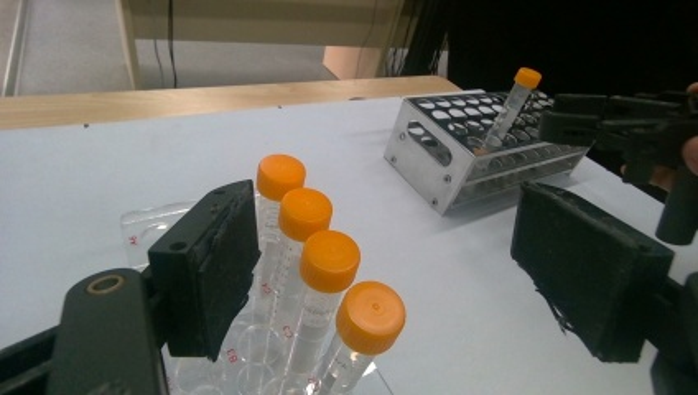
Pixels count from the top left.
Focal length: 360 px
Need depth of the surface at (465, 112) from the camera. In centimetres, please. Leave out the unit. 36.5
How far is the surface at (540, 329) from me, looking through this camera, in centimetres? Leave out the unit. 27.1
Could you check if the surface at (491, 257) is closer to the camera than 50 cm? yes
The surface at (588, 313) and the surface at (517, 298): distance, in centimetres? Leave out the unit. 23.1
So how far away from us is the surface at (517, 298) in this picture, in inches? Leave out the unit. 11.4
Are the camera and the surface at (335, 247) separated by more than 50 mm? yes
